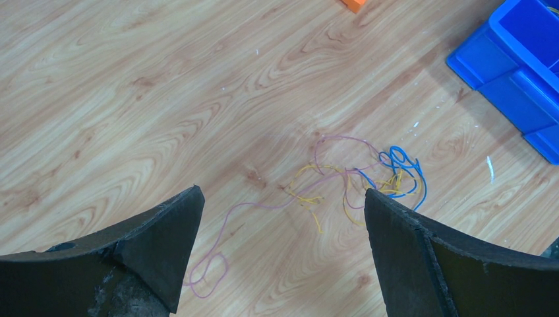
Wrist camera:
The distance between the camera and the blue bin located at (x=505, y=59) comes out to 30.4cm.
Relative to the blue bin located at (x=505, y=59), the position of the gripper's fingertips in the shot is lower.
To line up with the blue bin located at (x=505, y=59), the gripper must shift right.
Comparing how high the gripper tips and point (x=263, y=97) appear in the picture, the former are lower.
